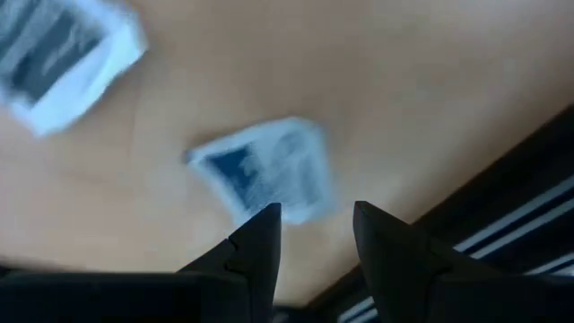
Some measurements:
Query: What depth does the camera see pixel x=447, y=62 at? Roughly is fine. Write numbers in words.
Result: eighty-three millimetres
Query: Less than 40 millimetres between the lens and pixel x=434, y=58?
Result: no
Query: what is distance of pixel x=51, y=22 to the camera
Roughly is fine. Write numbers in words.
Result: sixty-eight millimetres
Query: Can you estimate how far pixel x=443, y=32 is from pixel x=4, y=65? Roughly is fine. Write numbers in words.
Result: one hundred sixteen millimetres
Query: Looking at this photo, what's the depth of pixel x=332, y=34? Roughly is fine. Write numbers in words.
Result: seventy-seven millimetres
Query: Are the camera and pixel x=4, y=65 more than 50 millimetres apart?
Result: yes
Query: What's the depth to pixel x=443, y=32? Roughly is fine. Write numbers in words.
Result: seventy-seven millimetres
